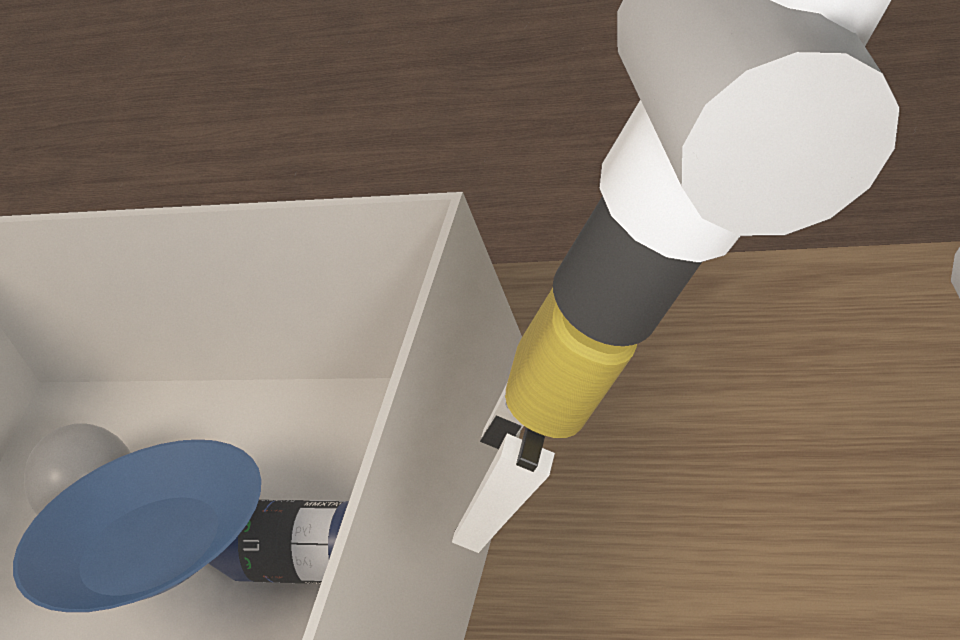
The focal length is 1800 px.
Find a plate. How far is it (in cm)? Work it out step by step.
Pixel: (137, 526)
Opposite edges: (17, 586), (257, 466)
Size in pixels = √((257 - 17)² + (586 - 466)²) = 268 px
Actual size ≈ 16.2 cm
Depth = focal length · actual size / size in pixels = 1800 · 16.2 / 268 = 108.8 cm
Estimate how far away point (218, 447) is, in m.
1.156
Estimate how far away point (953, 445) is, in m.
1.070
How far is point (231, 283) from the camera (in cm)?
120.4
